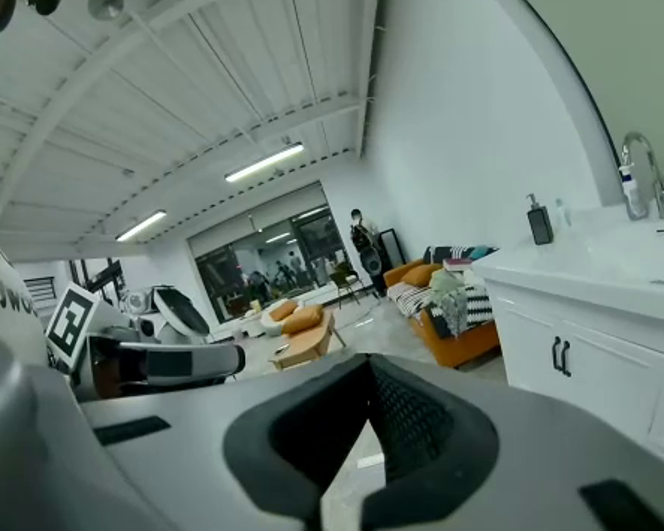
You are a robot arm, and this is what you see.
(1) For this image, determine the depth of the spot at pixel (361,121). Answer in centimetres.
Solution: 286.5
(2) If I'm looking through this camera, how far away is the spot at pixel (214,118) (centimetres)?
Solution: 216.8
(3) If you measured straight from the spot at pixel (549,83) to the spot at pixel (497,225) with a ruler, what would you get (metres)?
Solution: 0.859
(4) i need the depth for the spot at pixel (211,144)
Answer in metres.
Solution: 2.610
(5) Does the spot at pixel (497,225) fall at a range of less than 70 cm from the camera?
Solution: Nope
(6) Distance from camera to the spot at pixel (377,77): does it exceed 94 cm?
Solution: Yep
